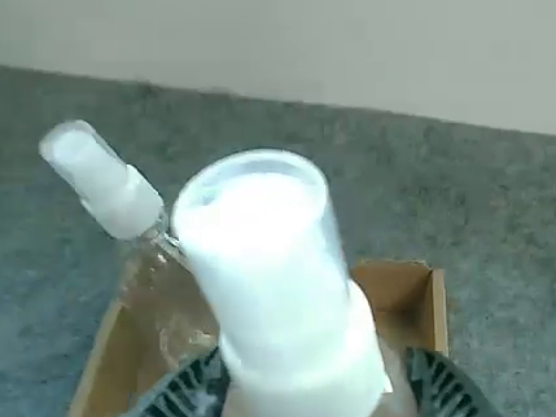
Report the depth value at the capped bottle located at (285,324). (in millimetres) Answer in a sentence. It's 91 millimetres away.
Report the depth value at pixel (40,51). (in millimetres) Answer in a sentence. It's 474 millimetres away.
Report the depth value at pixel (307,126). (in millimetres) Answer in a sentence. It's 418 millimetres away.
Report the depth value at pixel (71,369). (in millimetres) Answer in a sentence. It's 308 millimetres away.
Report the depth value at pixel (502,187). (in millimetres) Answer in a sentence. It's 365 millimetres away.
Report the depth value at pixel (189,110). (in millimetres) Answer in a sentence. It's 440 millimetres away.
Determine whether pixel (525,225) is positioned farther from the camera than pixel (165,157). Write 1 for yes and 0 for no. 0
